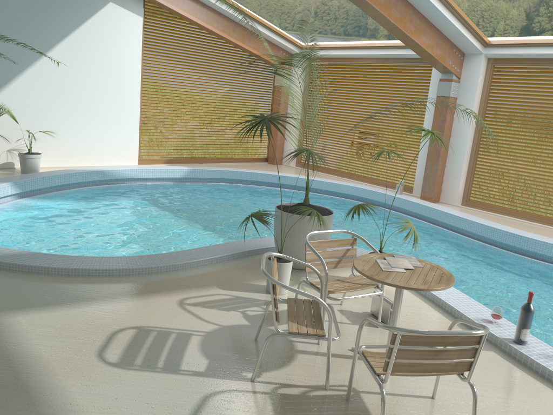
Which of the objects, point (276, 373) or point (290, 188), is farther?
point (290, 188)

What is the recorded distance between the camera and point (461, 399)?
3.15 metres

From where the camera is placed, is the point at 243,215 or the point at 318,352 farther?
the point at 243,215

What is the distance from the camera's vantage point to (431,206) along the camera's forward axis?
9263 mm

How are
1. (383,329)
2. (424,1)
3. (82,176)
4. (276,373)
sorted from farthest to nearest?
1. (82,176)
2. (424,1)
3. (383,329)
4. (276,373)

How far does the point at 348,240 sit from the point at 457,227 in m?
5.33

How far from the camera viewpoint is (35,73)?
928 cm

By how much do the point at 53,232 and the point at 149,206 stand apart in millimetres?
2122

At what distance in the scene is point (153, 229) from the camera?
7169 millimetres

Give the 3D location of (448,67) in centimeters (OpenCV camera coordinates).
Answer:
(335, -272, 932)

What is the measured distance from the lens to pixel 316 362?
135 inches

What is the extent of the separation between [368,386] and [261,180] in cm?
854

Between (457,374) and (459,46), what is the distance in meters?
8.11

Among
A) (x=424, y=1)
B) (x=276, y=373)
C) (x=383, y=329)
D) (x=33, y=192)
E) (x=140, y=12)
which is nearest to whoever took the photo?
(x=276, y=373)

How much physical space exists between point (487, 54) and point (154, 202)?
7.01 m

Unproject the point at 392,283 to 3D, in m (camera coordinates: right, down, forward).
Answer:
(0.75, 0.49, 3.08)

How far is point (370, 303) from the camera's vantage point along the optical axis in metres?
4.55

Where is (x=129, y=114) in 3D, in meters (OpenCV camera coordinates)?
(-3.29, -2.09, 10.74)

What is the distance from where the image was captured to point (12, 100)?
9.12 meters

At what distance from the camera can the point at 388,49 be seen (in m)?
10.9

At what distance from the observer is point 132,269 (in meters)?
4.65

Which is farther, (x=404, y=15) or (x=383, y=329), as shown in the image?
(x=404, y=15)

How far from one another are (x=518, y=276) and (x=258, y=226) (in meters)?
3.91
